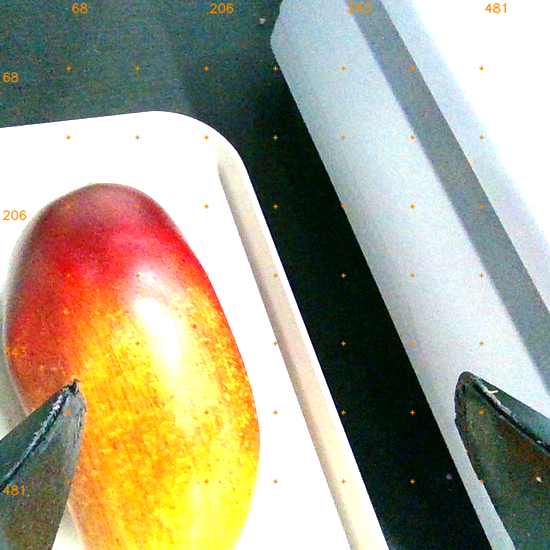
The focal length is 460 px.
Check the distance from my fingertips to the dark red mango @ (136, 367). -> 31 millimetres
